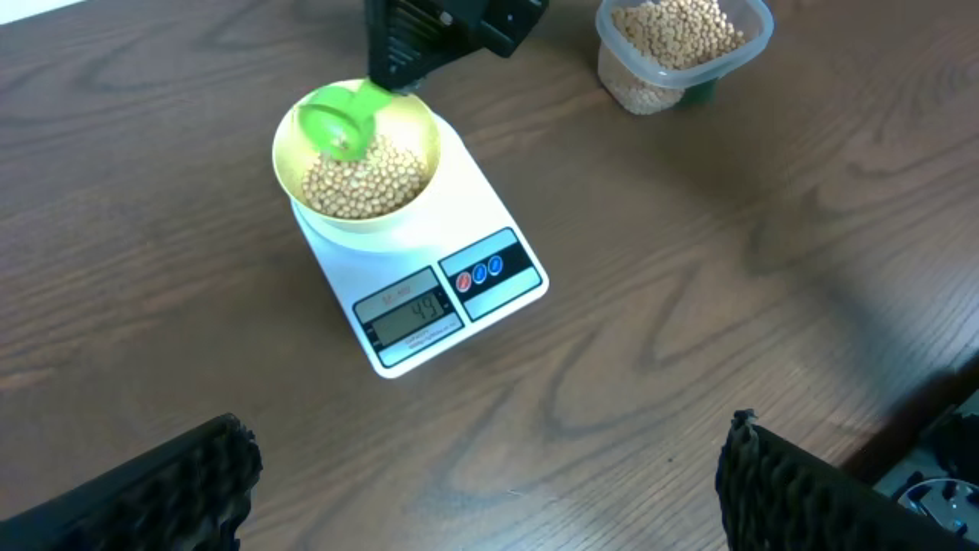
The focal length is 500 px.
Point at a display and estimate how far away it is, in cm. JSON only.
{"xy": [419, 311], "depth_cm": 37.3}
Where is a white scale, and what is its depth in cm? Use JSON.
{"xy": [433, 280], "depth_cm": 38.1}
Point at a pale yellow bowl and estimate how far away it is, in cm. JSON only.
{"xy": [406, 123], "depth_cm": 38.5}
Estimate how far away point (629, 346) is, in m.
0.397
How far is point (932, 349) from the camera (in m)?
0.423
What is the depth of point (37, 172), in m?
0.404
